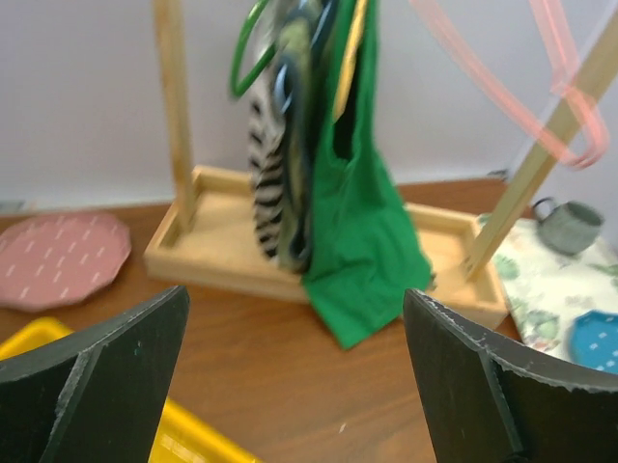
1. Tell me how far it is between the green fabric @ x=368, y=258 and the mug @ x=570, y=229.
about 47 cm
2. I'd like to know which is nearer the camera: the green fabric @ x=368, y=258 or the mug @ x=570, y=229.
the green fabric
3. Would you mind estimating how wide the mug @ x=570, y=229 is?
about 13 cm
